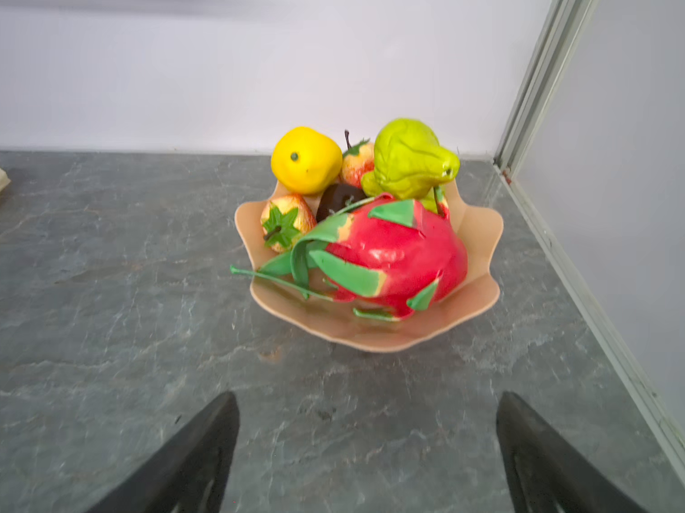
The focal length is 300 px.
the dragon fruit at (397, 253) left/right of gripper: right
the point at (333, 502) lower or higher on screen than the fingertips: lower
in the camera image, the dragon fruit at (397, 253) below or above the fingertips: above
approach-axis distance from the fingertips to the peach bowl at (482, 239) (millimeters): 204
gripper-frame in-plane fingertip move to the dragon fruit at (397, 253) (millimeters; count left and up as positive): [-26, -25]
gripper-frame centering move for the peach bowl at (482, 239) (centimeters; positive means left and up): [-11.7, -4.8]
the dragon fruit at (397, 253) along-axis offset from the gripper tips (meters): 0.138
